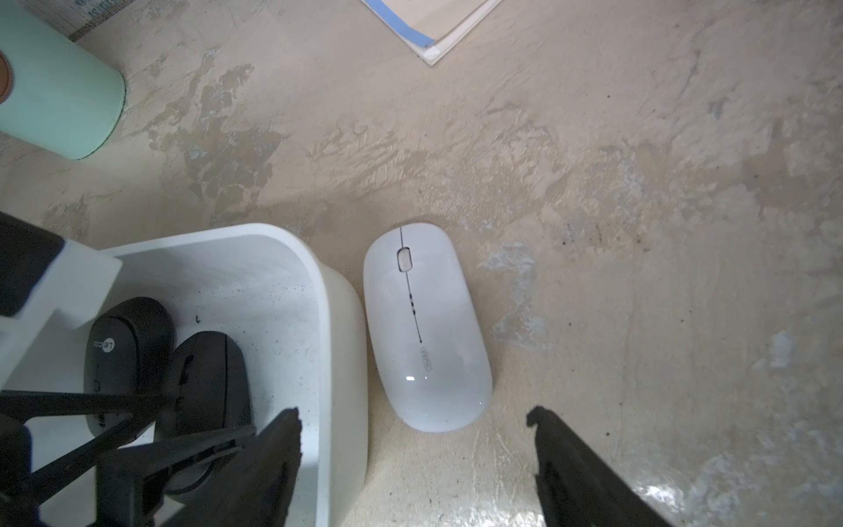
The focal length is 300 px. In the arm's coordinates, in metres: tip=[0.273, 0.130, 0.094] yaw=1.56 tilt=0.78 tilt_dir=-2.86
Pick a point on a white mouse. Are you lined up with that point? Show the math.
White mouse: at (431, 359)
Where the gripper would land if it went straight down: (449, 403)
Offset right in the picture ~ -0.007 m
Offset up in the picture ~ 0.019 m
Picture right, in the arm's axes = (cos(yaw), sin(yaw)) = (cos(1.56), sin(1.56)) = (0.011, 1.000)
Picture up, in the arm's axes = (-sin(yaw), cos(yaw)) = (-1.000, 0.011)
Move = offset right * picture right + offset up * picture up = -0.007 * (0.011, 1.000) + 0.019 * (-1.000, 0.011) = (-0.019, -0.007) m
New position = tip + move = (0.273, 0.130) + (-0.019, -0.007) = (0.254, 0.123) m
Distance to move = sqrt((-0.019)**2 + (-0.007)**2) = 0.02025 m
Lined up (within 0.02 m)? 0.02025 >= 0.02, so no
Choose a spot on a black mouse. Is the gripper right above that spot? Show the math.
Black mouse: at (133, 332)
Where the gripper would land if it went straight down: (449, 403)
Offset right in the picture ~ -0.225 m
Offset up in the picture ~ 0.033 m
Picture right, in the arm's axes = (cos(yaw), sin(yaw)) = (cos(1.56), sin(1.56)) = (0.011, 1.000)
Picture up, in the arm's axes = (-sin(yaw), cos(yaw)) = (-1.000, 0.011)
Move = offset right * picture right + offset up * picture up = -0.225 * (0.011, 1.000) + 0.033 * (-1.000, 0.011) = (-0.035, -0.225) m
New position = tip + move = (0.273, 0.130) + (-0.035, -0.225) = (0.238, -0.095) m
Distance to move = sqrt((-0.035)**2 + (-0.225)**2) = 0.228 m
Lined up (within 0.02 m)? 0.228 >= 0.02, so no
